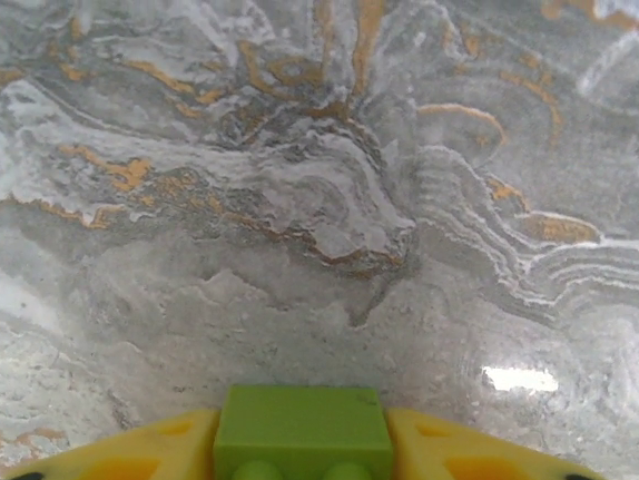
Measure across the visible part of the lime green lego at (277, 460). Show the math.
Actual size ≈ 3.1 cm
Opposite edges: (214, 460), (392, 460)
Size in the image = 392 - 214 = 178 px
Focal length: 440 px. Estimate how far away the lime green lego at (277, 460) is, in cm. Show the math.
Distance from the camera = focal length × actual size / size in the image = 440 × 3.1 / 178 = 7.7 cm
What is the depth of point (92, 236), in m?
0.08
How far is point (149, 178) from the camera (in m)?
0.08
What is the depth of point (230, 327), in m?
0.09
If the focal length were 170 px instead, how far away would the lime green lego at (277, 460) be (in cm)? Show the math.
Distance from the camera = focal length × actual size / size in the image = 170 × 3.1 / 178 = 3.0 cm
